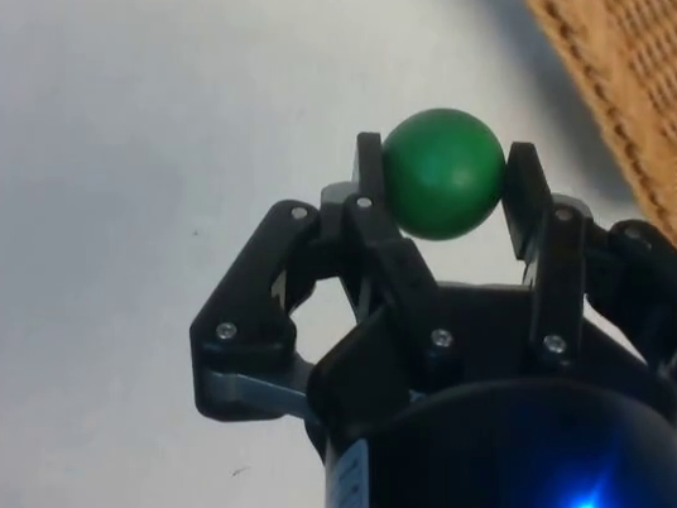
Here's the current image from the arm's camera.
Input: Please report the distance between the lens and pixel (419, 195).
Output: 0.209m
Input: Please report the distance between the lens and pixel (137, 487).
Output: 0.592m
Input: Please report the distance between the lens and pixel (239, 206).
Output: 0.460m
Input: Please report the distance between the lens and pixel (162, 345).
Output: 0.516m
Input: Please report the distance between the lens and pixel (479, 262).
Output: 0.495m
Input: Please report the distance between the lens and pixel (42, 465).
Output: 0.572m
